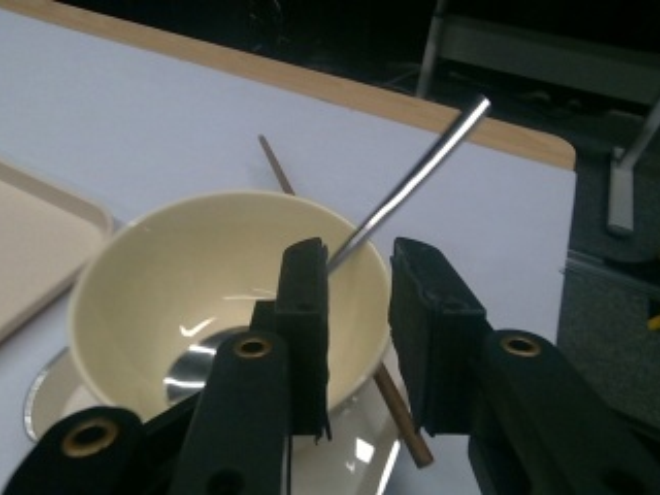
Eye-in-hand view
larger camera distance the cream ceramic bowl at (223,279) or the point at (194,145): the point at (194,145)
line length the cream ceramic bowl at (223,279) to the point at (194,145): 17.5 cm
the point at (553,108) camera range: 198.4 cm
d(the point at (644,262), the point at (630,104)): 101.7 cm
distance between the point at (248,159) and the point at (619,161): 166.7 cm
